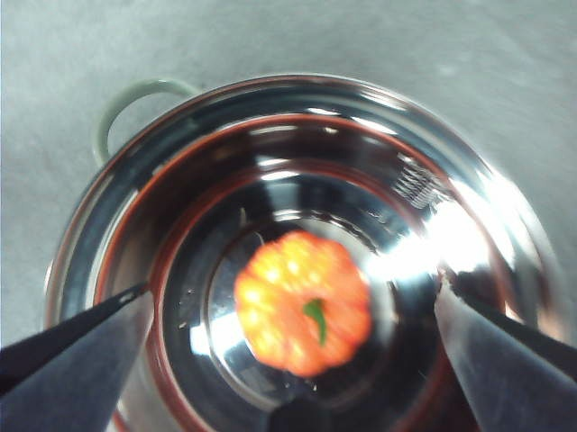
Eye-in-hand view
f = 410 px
Operator: Verify: TCP axis passes within 1.1 in of the orange pumpkin seen at (302, 316). Answer in JSON.
Robot: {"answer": false}
Operator: How far should I advance the hand so its fingertips are level with the orange pumpkin seen at (302, 316), in inches? Answer in JSON.
Robot: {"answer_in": 2.4}
